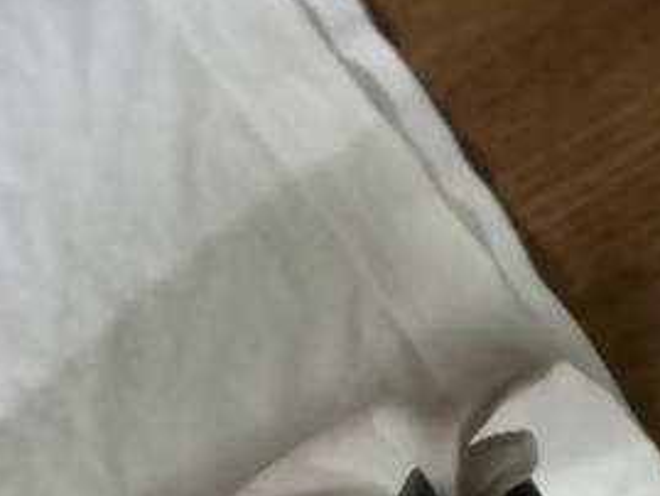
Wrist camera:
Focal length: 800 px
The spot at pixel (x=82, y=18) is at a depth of 18.9cm.
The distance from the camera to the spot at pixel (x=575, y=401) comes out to 15.9cm.
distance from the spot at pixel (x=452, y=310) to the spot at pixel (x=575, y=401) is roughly 3.2cm
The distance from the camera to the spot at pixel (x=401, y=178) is 16.7cm.
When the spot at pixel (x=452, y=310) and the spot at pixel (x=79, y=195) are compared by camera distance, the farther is the spot at pixel (x=79, y=195).
